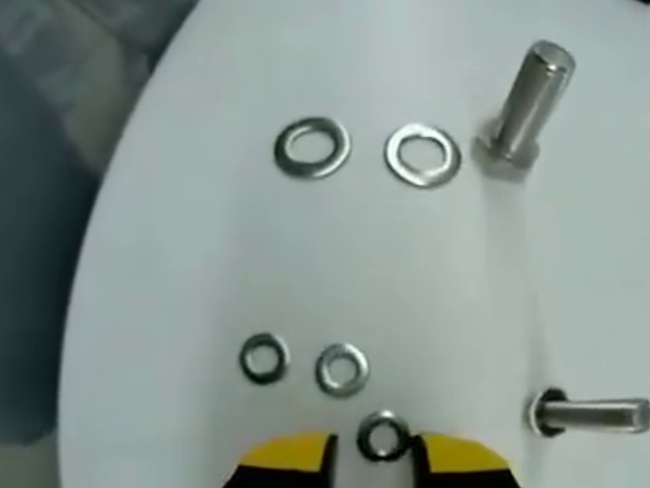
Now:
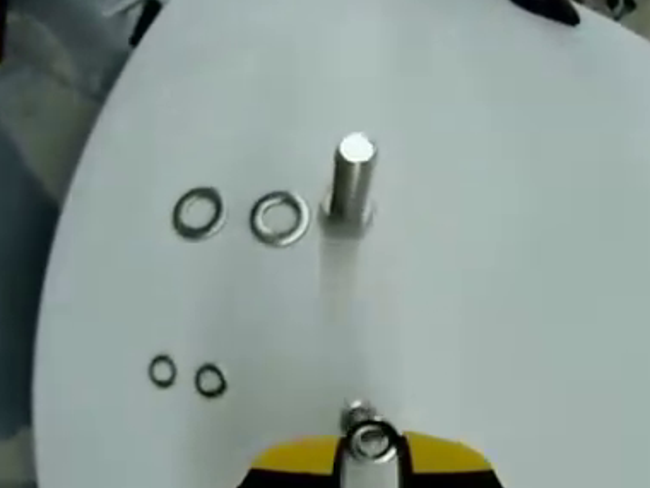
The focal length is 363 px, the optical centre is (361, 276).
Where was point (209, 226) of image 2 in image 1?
[325, 163]
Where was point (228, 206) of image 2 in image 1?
[350, 139]
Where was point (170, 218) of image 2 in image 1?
[271, 152]
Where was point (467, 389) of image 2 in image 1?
[647, 364]
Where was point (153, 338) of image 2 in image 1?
[244, 309]
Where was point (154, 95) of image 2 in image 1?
[233, 33]
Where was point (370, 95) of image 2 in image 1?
[491, 40]
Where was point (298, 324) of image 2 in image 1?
[462, 285]
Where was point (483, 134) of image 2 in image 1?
[608, 90]
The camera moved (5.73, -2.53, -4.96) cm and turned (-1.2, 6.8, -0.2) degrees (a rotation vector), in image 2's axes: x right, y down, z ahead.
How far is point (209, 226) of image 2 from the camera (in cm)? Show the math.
Same point in image 1: (325, 163)
Lens distortion: too large to triangulate
Depth ≈ 20.5 cm
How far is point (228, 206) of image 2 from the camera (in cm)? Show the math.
Same point in image 1: (350, 139)
Lens distortion: too large to triangulate
Depth ≈ 21.0 cm
